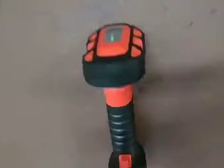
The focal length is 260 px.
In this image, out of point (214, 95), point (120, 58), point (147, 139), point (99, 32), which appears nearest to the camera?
point (120, 58)

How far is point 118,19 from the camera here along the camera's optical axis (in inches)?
13.57

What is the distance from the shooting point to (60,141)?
0.383 m

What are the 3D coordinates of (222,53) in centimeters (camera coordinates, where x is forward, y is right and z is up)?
(33.4, 15.0, 4.1)

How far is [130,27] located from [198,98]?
0.136 m

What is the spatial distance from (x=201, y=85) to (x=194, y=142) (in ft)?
0.277

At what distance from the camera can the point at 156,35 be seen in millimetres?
341

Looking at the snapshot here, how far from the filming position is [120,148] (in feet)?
0.981

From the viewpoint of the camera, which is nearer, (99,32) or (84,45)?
(99,32)

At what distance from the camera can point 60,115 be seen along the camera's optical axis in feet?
1.234

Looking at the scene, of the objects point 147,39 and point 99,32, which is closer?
point 99,32

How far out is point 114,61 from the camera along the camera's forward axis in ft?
0.861

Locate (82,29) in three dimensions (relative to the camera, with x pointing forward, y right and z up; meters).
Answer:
(0.353, -0.038, 0.073)

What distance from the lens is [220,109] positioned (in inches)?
13.61

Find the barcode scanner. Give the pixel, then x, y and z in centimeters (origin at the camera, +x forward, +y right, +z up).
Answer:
(121, 111), at (28.6, 1.1, -3.1)

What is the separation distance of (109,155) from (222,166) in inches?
6.71

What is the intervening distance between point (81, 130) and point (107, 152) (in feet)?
0.161

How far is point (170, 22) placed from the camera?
33.6cm
